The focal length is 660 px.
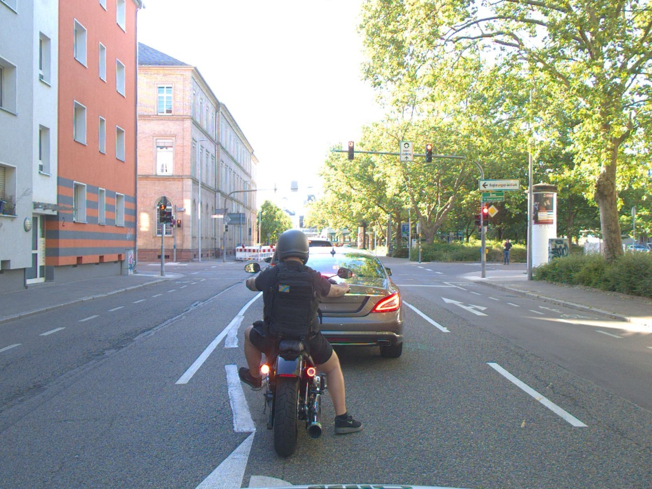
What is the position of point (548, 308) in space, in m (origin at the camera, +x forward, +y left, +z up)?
(16.64, -5.62, -1.54)

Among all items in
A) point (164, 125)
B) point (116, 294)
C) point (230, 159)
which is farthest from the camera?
point (230, 159)

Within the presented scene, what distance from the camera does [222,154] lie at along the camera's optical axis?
2463 inches

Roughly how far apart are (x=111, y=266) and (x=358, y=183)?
45.0m

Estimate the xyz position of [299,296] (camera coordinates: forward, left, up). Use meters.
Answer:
(4.86, 0.20, -0.37)

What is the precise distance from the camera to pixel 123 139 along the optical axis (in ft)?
96.4

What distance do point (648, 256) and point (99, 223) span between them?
63.8 feet

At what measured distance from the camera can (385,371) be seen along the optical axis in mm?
7855

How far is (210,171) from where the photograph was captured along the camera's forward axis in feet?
187

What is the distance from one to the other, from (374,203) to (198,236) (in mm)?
29404

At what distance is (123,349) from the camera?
31.9ft

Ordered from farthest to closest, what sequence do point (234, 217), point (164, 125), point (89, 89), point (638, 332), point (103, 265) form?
point (234, 217) > point (164, 125) > point (103, 265) > point (89, 89) > point (638, 332)

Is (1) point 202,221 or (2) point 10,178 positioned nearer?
(2) point 10,178

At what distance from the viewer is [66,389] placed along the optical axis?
7064mm

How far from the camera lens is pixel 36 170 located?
20.1 meters

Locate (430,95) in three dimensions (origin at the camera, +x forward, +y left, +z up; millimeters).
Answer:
(23661, -3757, 5098)

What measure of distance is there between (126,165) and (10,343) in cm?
2020

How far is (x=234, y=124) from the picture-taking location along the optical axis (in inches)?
2749

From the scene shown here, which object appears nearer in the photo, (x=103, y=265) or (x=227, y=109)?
(x=103, y=265)

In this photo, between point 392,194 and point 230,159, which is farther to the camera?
point 230,159

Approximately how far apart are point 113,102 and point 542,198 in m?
20.4

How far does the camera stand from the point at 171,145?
4821 centimetres

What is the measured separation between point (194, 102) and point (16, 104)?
103 feet
